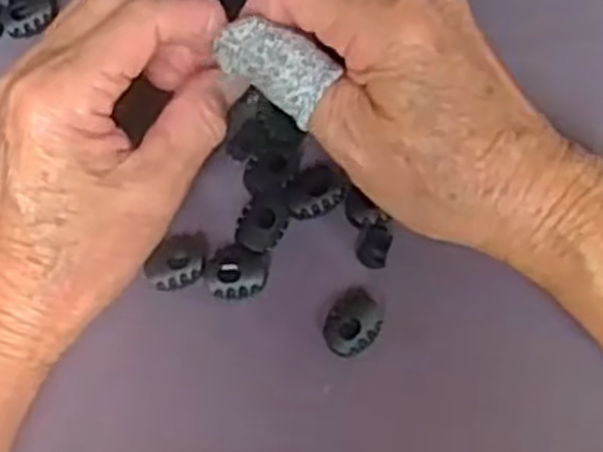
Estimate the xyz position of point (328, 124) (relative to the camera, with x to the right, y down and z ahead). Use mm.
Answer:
(9, -32, 293)

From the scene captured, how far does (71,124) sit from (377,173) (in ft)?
0.314

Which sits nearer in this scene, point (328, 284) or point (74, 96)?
point (74, 96)

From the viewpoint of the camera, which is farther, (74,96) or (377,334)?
(377,334)

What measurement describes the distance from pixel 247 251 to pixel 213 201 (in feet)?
0.084

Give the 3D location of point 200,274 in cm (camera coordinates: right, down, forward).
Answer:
(-3.7, 1.7, 33.7)

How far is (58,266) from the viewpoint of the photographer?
288mm

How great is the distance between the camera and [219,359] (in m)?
0.332

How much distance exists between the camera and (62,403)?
327 millimetres

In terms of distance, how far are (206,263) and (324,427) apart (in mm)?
72

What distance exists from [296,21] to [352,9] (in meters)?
0.024

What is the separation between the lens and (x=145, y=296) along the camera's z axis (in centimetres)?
33.4

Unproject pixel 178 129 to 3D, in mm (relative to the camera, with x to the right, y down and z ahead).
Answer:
(-41, -32, 303)

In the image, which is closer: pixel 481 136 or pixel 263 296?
pixel 481 136

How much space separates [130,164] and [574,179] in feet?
0.459

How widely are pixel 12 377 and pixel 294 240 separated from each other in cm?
10.9

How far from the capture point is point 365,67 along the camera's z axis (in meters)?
0.286

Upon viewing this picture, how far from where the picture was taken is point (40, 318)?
29.2cm

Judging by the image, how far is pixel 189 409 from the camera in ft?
1.080

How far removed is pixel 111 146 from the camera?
0.292m

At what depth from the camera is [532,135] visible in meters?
0.288
